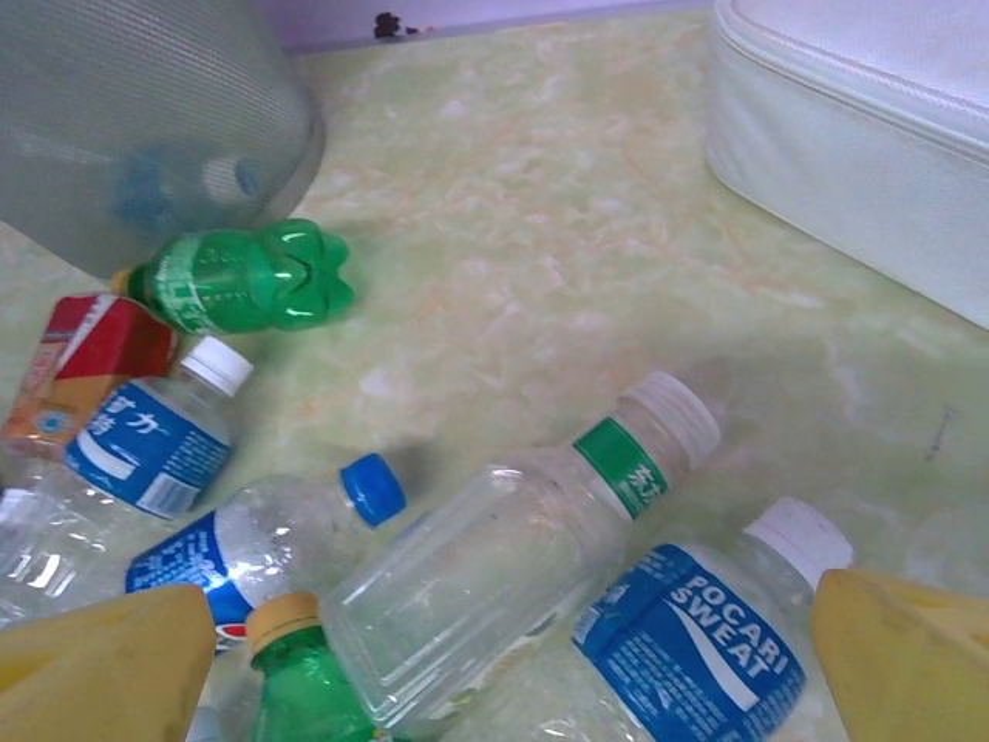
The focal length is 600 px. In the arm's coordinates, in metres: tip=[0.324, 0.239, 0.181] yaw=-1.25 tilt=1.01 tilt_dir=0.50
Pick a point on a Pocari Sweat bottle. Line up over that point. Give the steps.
Pocari Sweat bottle: at (691, 650)
Where the gripper would land: (607, 671)
Offset right in the picture: about 0.026 m
Offset up in the picture: about 0.004 m
Picture right, in the arm's axes = (cos(yaw), sin(yaw)) = (cos(-1.25), sin(-1.25)) = (0.315, -0.949)
Picture up, in the arm's axes = (-sin(yaw), cos(yaw)) = (0.949, 0.315)
Move = offset right * picture right + offset up * picture up = 0.026 * (0.315, -0.949) + 0.004 * (0.949, 0.315) = (0.012, -0.023) m
New position = tip + move = (0.324, 0.239) + (0.012, -0.023) = (0.336, 0.216) m
Distance to move = sqrt(0.012^2 + (-0.023)^2) = 0.026 m
Lined up already (within 0.02 m)? 0.026 >= 0.02, so no
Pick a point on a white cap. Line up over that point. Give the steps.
White cap: at (791, 526)
Where the gripper would land: (607, 671)
Offset right in the picture: about 0.064 m
Offset up in the picture: about 0.042 m
Picture right, in the arm's axes = (cos(yaw), sin(yaw)) = (cos(-1.25), sin(-1.25)) = (0.315, -0.949)
Picture up, in the arm's axes = (-sin(yaw), cos(yaw)) = (0.949, 0.315)
Move = offset right * picture right + offset up * picture up = 0.064 * (0.315, -0.949) + 0.042 * (0.949, 0.315) = (0.060, -0.048) m
New position = tip + move = (0.324, 0.239) + (0.060, -0.048) = (0.384, 0.191) m
Distance to move = sqrt(0.060^2 + (-0.048)^2) = 0.077 m
Lined up already (within 0.02 m)? 0.077 >= 0.02, so no
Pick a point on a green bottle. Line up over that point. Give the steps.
Green bottle: at (224, 279)
Where the gripper would land: (607, 671)
Offset right in the picture: about -0.185 m
Offset up in the picture: about 0.196 m
Picture right, in the arm's axes = (cos(yaw), sin(yaw)) = (cos(-1.25), sin(-1.25)) = (0.315, -0.949)
Picture up, in the arm's axes = (-sin(yaw), cos(yaw)) = (0.949, 0.315)
Move = offset right * picture right + offset up * picture up = -0.185 * (0.315, -0.949) + 0.196 * (0.949, 0.315) = (0.128, 0.237) m
New position = tip + move = (0.324, 0.239) + (0.128, 0.237) = (0.452, 0.476) m
Distance to move = sqrt(0.128^2 + 0.237^2) = 0.269 m
Lined up already (within 0.02 m)? 0.269 >= 0.02, so no
